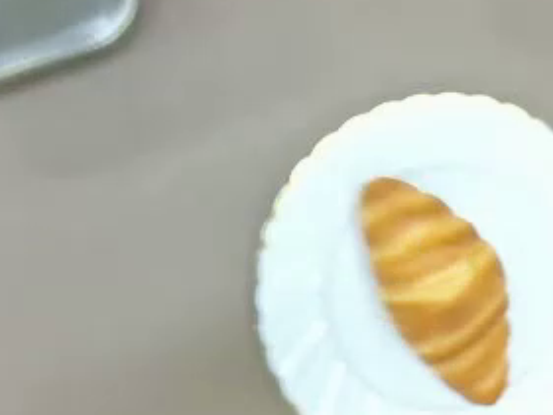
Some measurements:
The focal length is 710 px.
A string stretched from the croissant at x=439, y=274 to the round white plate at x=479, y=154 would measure 79 mm.
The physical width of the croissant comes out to 66 mm.
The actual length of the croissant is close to 142 mm.
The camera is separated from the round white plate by 405 mm.
